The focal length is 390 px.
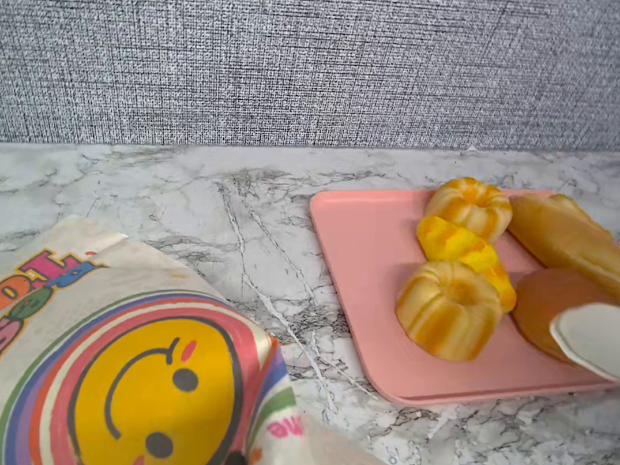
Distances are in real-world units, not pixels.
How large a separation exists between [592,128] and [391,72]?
40.7 cm

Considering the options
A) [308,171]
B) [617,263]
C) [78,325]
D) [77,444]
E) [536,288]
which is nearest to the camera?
[77,444]

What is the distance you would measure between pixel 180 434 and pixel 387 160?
1.838 feet

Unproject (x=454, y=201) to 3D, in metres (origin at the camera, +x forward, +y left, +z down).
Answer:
(0.500, -0.166, -0.032)

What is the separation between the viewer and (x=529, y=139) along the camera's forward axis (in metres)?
0.764

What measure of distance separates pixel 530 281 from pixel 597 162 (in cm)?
42.1

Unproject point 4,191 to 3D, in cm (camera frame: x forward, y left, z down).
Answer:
(40.8, 36.4, -4.6)

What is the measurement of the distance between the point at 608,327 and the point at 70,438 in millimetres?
251

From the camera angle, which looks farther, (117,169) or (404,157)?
(404,157)

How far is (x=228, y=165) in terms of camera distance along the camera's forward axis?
0.536 meters

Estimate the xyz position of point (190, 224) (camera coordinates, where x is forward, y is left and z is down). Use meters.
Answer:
(0.439, 0.142, -0.008)

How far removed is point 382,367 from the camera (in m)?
0.362

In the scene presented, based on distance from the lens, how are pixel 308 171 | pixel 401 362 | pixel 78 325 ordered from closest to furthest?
pixel 78 325 < pixel 401 362 < pixel 308 171

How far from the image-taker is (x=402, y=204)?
0.543m

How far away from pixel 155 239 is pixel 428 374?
0.302m

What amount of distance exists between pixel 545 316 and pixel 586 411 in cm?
8.1

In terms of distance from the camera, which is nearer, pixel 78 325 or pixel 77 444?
pixel 77 444

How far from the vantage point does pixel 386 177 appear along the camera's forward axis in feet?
1.932

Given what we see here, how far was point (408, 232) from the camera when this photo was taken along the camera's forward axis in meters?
0.506

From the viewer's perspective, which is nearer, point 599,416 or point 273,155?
point 599,416

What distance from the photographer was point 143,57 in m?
0.501

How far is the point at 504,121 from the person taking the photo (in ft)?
2.388

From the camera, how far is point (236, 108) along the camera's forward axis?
0.578 metres
